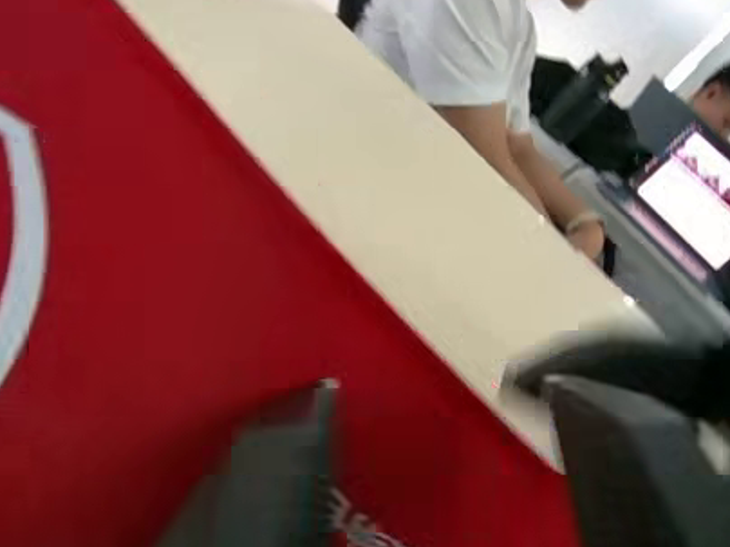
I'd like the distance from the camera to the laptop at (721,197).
120.3 centimeters
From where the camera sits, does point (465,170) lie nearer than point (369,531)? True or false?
false
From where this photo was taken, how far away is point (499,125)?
102.1 centimeters
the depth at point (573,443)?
9.2 centimeters
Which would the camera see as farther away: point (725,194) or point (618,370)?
point (725,194)
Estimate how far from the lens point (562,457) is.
9.4 centimeters
